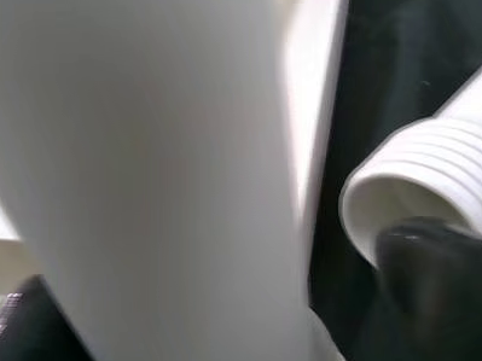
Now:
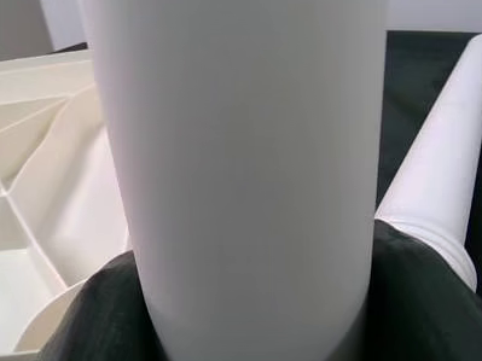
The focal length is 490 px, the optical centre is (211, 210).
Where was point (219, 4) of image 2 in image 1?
out of view
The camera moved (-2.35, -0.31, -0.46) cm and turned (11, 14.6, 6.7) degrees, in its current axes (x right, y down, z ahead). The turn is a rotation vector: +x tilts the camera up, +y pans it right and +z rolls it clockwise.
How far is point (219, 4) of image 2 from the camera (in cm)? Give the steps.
Match in image 1: out of view, so can't triangulate
Estimated depth ≈ 5.0 cm
